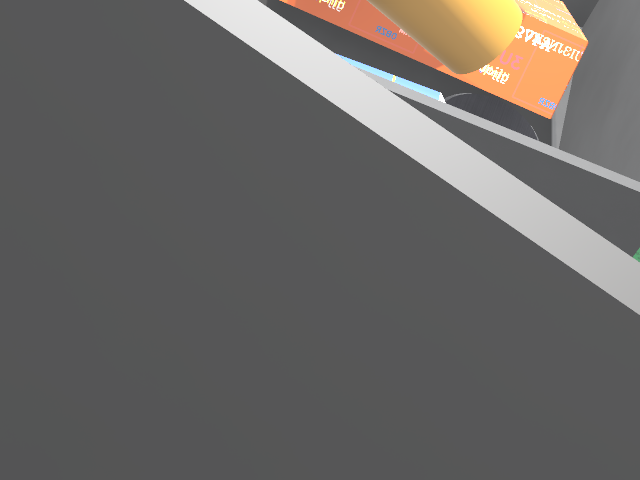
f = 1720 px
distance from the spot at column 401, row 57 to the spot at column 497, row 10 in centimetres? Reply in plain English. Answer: In the real scene, the spot at column 401, row 57 and the spot at column 497, row 10 are separated by 22.8 centimetres, point to point.
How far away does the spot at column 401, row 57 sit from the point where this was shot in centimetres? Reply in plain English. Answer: The distance between the lens and the spot at column 401, row 57 is 128.3 centimetres.
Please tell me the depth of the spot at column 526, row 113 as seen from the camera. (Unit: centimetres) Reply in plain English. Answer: The distance between the camera and the spot at column 526, row 113 comes out to 128.8 centimetres.
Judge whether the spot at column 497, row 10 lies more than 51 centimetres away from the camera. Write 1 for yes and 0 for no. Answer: 1
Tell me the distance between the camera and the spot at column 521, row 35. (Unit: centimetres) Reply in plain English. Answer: The spot at column 521, row 35 appears at a camera distance of 115.1 centimetres.
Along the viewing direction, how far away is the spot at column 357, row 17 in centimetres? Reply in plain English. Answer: From the viewpoint of this photo, the spot at column 357, row 17 is 115.0 centimetres away.
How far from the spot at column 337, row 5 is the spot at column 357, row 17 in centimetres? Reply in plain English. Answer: The straight-line distance between the spot at column 357, row 17 and the spot at column 337, row 5 is 1.6 centimetres.
